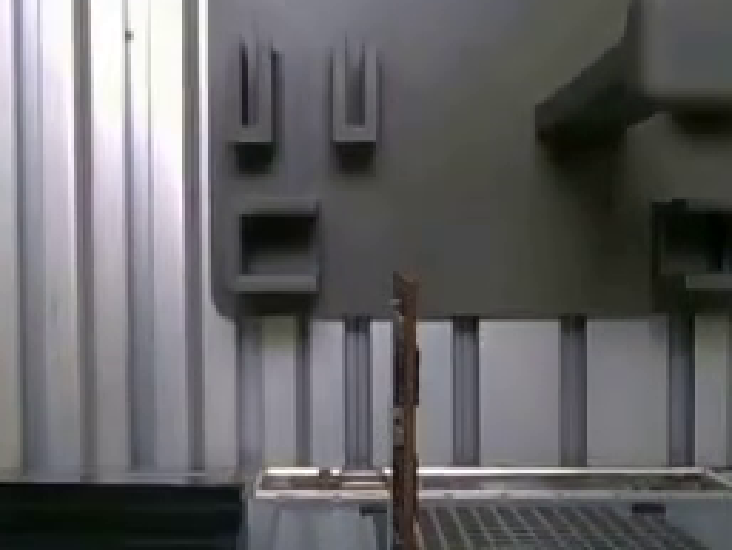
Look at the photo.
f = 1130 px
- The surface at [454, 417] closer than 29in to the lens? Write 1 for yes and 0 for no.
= 1
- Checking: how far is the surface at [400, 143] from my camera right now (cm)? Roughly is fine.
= 40
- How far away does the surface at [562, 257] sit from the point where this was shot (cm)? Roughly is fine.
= 41
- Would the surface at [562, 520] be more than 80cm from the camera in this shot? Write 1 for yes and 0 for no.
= 0
